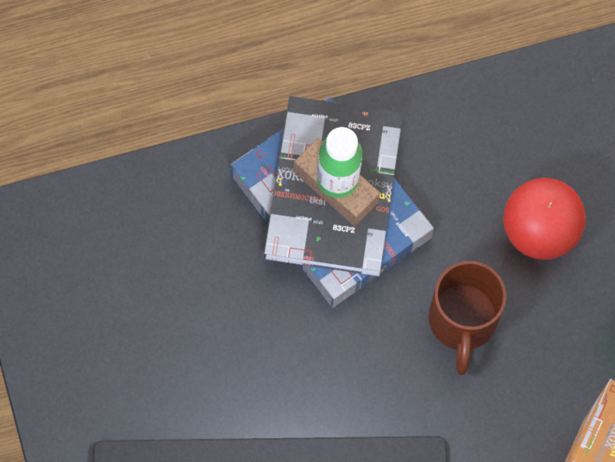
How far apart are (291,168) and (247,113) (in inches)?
41.37

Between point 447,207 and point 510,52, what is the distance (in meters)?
0.191

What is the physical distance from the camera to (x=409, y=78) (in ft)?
7.681

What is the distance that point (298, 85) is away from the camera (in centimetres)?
330.8

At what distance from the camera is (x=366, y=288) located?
7.436 feet

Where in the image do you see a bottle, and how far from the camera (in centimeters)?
(339, 163), 212.7 centimeters

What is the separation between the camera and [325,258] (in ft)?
7.284

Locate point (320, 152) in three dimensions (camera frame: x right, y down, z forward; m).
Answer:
(0.012, -0.077, 2.142)

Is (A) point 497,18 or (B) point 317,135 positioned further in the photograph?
(A) point 497,18

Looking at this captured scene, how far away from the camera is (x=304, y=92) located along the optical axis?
10.844 feet

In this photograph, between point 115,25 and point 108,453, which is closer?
point 108,453

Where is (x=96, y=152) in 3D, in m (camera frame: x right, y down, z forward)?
(-0.317, -0.118, 3.266)

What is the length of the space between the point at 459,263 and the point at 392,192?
120mm

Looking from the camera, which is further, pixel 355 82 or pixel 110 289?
pixel 355 82

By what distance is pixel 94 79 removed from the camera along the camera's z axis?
3.302m

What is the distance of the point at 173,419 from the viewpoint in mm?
2218

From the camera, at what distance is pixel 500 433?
7.291ft

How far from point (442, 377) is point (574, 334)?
14.6 centimetres
